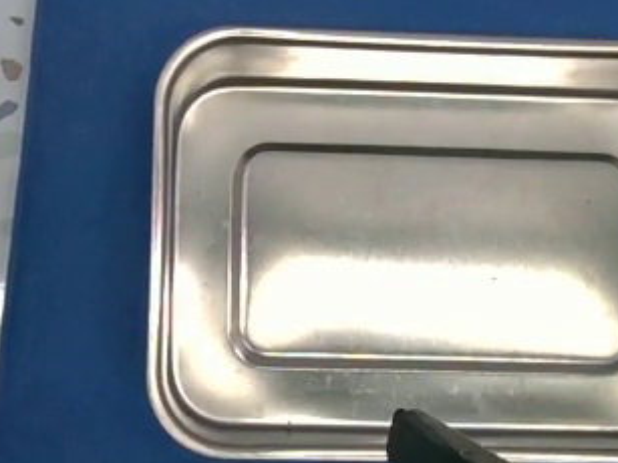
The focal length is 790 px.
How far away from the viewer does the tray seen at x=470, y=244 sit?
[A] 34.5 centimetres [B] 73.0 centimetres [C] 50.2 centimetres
A
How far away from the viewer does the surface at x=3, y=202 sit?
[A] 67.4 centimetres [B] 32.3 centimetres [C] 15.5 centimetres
B
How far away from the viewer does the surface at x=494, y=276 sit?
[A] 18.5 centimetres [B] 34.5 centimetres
B
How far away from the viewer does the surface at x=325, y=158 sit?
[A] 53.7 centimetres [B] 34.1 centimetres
B
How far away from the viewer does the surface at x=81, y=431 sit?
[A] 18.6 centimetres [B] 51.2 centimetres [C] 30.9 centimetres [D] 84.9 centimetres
C
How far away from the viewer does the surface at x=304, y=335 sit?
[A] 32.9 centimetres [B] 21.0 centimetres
A
